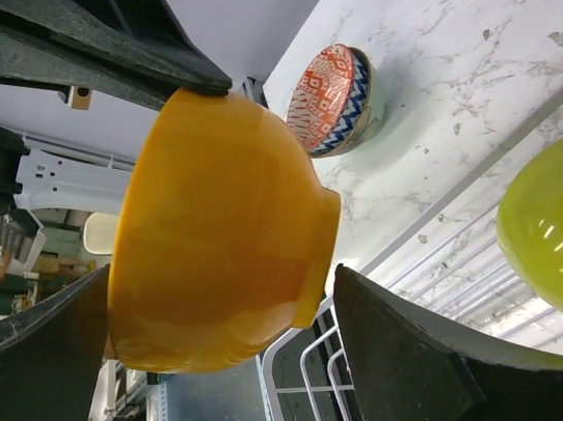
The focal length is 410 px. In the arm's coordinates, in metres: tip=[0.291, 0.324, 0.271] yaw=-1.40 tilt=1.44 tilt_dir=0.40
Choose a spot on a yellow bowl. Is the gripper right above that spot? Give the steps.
Yellow bowl: at (229, 218)
Going straight down, the gripper lands at: (558, 332)
Error right in the picture ~ 0.037 m (as if seen from straight overhead; perspective puts the point's pixel left of the landing spot)
Error up in the picture ~ 0.004 m
Picture right, in the arm's axes = (cos(yaw), sin(yaw)) = (cos(-1.40), sin(-1.40)) = (0.170, -0.985)
Picture up, in the arm's axes = (-sin(yaw), cos(yaw)) = (0.985, 0.170)
Move = error right * picture right + error up * picture up = 0.037 * (0.170, -0.985) + 0.004 * (0.985, 0.170) = (0.010, -0.036) m
New position = tip + move = (0.291, 0.324) + (0.010, -0.036) = (0.301, 0.288) m
Length of the move = sqrt(0.010**2 + (-0.036)**2) = 0.037 m
Lined up (within 0.02 m)? 0.037 >= 0.02, so no
